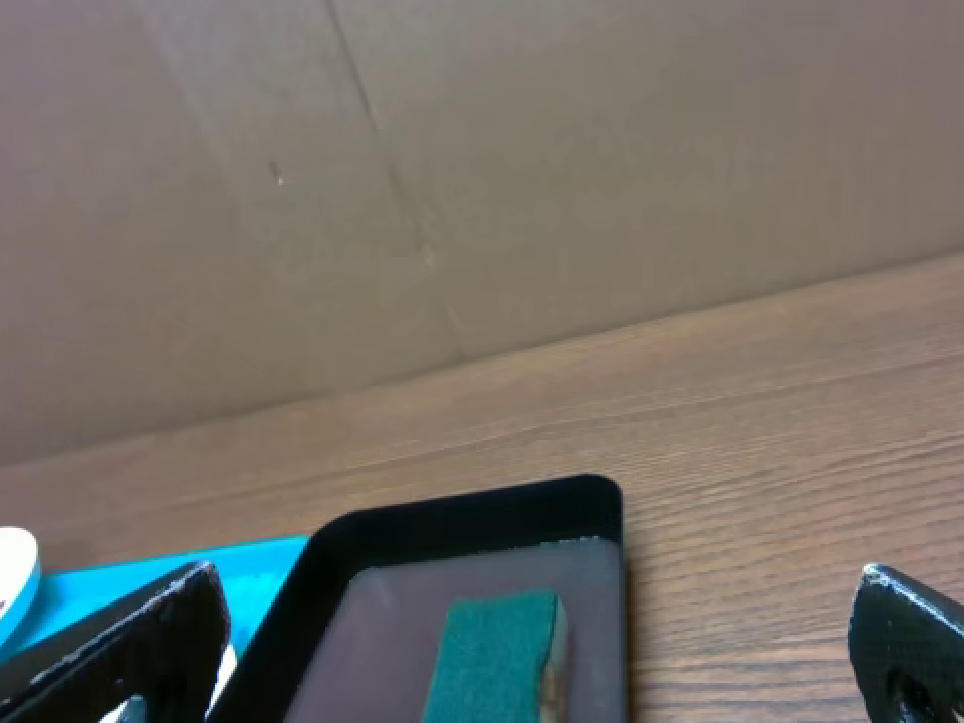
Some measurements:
Q1. In this wrist-cam shot, is the rough green sponge right of the fingers?
A1. no

Q2. How much farther forward along the tool axis is the rough green sponge than the fingertips?
A2. 117 millimetres

Q3. To center the gripper's aim on the rough green sponge, which vertical direction in the camera picture?
A3. down

